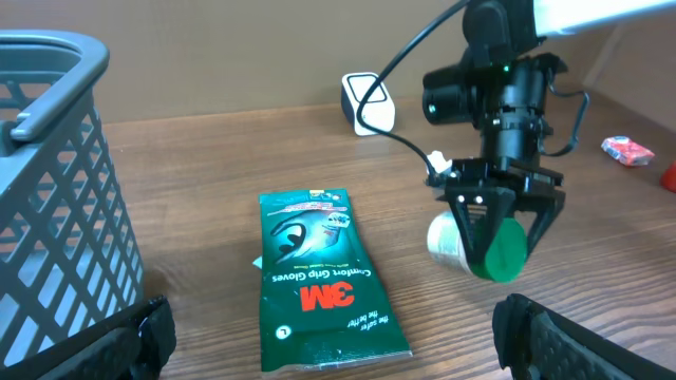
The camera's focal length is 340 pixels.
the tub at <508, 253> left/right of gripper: Right.
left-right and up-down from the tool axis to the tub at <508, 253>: Right: 6.6 inches, down: 5.2 inches.
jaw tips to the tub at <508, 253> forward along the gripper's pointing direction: 8.1 inches.
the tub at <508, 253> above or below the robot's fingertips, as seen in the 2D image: Above.
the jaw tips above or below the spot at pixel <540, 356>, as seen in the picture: Above.
